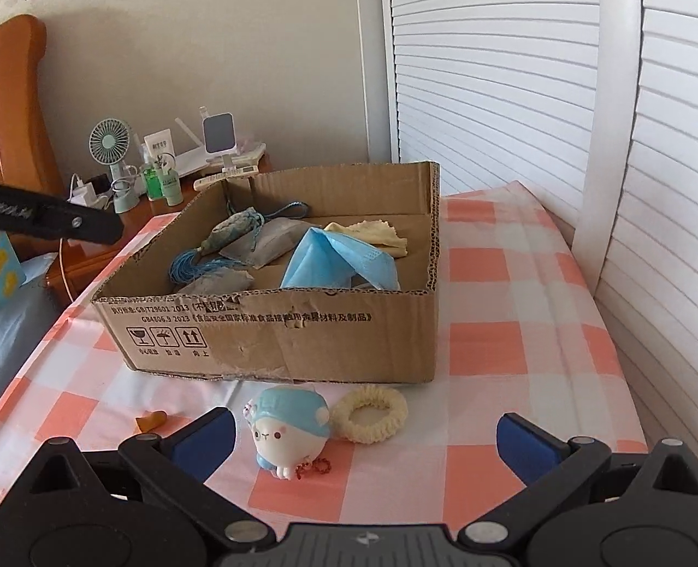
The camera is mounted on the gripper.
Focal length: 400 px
(1) Where along the depth axis is the spot at (393, 20), counting from the camera?
Solution: 834mm
(2) How far back from the lens is the spot at (568, 229)?
Solution: 453mm
(3) Quick one: the spot at (640, 25) nearer the lens than the spot at (350, 74)? Reply YES or NO.
Solution: YES
(4) Tell me the distance from the viewpoint to the spot at (207, 264).
Solution: 364mm
(5) Q: distance between the spot at (350, 74) and the spot at (271, 200)?
Solution: 674mm
(6) distance camera the spot at (349, 181)
Solution: 447mm
(7) From the spot at (568, 229), how far is the spot at (207, 264)?
Solution: 417mm
(8) Please report the distance between the lens and the spot at (271, 200).
Solution: 474mm
